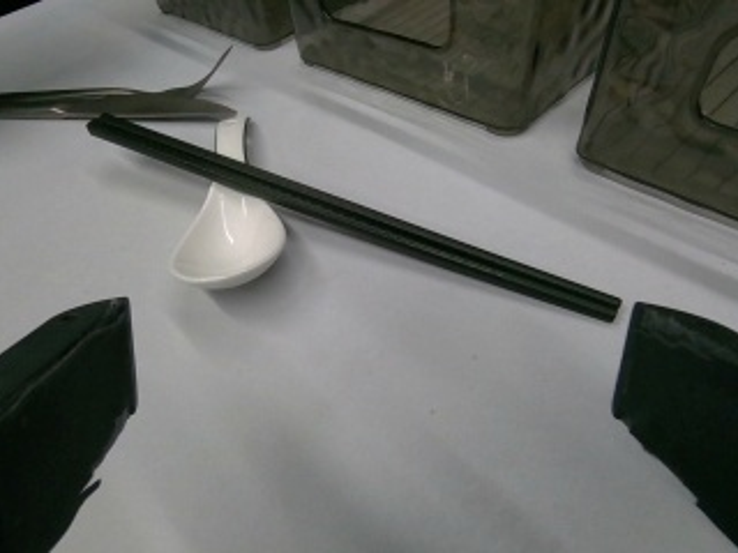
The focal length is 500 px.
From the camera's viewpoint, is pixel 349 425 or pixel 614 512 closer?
pixel 614 512

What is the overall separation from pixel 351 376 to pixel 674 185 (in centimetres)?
13.1

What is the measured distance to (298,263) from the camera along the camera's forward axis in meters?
0.19

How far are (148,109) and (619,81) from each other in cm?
23.0

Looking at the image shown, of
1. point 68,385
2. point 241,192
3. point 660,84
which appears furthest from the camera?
point 241,192

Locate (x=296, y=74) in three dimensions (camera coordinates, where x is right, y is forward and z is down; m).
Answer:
(-0.043, 0.288, -0.117)

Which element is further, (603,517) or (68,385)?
(603,517)

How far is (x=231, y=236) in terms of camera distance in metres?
0.19

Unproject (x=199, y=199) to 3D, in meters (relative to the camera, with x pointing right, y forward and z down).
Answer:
(-0.078, 0.223, -0.035)

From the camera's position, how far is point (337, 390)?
0.15m

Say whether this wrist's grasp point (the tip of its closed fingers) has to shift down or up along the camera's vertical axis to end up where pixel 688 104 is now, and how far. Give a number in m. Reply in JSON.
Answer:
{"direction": "up", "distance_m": 0.060}

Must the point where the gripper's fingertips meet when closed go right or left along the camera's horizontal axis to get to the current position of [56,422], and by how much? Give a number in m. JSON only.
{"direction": "left", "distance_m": 0.038}

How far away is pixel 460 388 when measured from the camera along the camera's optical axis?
0.15 metres

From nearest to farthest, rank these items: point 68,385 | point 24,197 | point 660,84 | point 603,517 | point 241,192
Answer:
point 68,385, point 603,517, point 660,84, point 241,192, point 24,197

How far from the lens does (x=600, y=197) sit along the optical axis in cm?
19.5

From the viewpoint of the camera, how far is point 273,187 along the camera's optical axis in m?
0.20

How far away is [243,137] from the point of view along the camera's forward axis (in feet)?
0.75

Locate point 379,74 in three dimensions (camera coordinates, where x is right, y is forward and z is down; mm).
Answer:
(5, 256, -103)

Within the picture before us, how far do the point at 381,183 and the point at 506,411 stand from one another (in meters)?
0.11

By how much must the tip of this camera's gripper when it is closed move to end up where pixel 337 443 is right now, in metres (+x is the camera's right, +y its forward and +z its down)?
(-0.007, 0.030, 0.041)

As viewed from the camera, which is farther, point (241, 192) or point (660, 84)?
point (241, 192)

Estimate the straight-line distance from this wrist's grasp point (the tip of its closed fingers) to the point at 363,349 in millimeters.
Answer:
52

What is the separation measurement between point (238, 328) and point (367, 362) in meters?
0.05

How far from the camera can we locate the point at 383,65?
0.25 m

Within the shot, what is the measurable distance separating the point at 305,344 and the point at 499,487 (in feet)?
0.23

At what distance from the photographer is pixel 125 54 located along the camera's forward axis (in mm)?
343

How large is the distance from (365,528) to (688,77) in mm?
162
